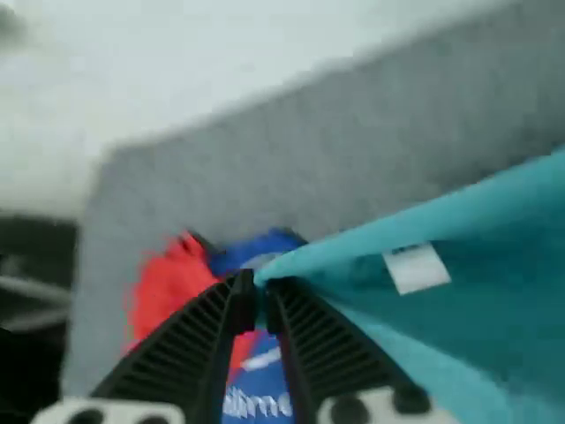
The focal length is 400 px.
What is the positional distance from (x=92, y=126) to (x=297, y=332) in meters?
0.54

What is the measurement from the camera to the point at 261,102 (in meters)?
0.50

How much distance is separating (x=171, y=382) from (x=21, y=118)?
56.0 cm

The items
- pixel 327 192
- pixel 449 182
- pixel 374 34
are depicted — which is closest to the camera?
pixel 449 182

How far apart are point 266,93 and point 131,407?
0.47 m

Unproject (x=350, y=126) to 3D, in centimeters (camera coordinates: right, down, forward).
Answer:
(7.5, -9.2, 42.5)

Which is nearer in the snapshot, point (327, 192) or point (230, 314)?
point (230, 314)

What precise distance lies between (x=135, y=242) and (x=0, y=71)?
24.3 centimetres

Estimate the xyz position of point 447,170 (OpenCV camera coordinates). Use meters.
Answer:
(0.150, -0.039, 0.361)

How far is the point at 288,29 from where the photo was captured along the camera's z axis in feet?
1.46

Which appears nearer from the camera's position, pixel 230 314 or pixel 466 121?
pixel 230 314

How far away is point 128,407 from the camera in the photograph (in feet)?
0.23

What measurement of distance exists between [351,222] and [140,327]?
0.23 meters

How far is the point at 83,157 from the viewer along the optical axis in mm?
616

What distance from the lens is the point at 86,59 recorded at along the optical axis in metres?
0.45

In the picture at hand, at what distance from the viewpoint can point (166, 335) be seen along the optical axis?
3.85 inches

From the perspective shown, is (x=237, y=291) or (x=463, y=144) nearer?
(x=237, y=291)

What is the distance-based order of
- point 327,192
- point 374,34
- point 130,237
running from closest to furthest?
point 327,192
point 374,34
point 130,237

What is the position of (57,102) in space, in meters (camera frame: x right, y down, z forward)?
(-0.280, -0.138, 0.503)

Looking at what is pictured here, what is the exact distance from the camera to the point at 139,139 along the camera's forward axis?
58.1 cm

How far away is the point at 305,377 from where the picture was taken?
0.279 feet

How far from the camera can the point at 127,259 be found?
1.632ft

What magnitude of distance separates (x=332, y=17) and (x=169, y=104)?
9.18 inches
